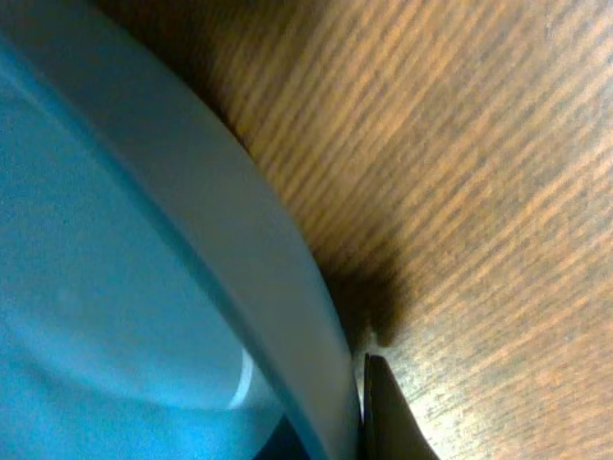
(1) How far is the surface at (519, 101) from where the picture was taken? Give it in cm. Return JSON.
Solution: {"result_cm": 6.6}
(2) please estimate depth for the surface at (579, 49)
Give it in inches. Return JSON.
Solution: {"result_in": 2.3}
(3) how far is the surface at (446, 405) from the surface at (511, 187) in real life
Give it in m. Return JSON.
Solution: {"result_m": 0.060}
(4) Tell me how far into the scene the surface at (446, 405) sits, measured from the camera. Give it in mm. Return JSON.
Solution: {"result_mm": 102}
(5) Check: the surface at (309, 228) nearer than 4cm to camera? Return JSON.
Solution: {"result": false}
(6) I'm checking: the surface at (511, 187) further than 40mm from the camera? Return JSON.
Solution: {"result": true}
